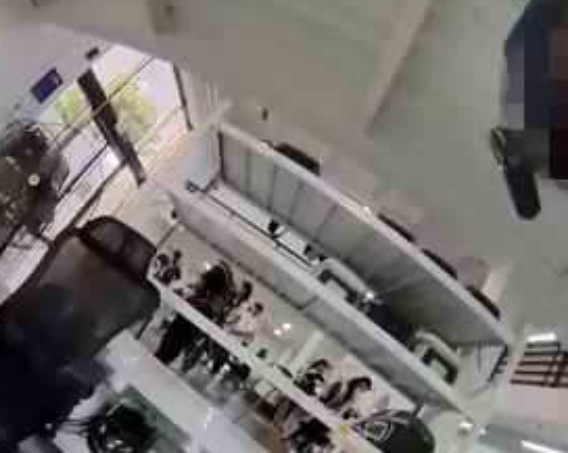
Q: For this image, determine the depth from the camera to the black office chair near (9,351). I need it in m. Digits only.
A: 0.82
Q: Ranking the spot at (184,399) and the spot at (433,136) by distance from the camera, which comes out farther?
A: spot at (433,136)
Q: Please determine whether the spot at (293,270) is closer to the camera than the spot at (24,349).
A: No
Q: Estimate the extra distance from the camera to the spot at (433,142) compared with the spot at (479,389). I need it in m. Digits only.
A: 0.84
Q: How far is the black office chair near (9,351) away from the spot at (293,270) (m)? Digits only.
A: 1.21
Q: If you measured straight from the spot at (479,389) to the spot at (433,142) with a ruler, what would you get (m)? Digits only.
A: 1.62
